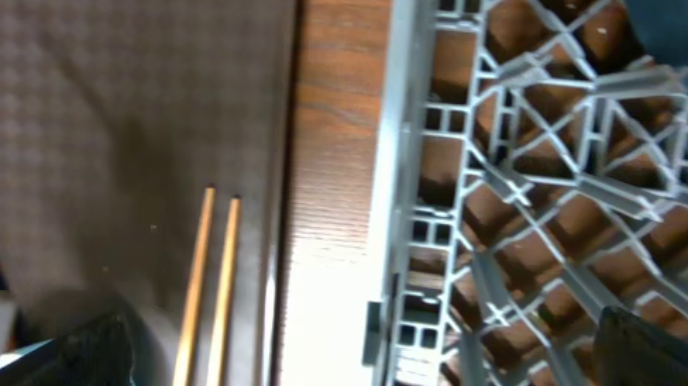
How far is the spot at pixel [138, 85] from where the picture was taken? About 307 mm.
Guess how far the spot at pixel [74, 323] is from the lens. About 347 mm from the camera.
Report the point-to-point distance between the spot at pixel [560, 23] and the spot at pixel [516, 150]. The distance is about 71 mm.
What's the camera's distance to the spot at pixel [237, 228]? I'd estimate 309 mm.
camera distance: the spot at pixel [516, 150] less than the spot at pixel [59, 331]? yes
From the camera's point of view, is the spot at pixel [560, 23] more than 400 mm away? no
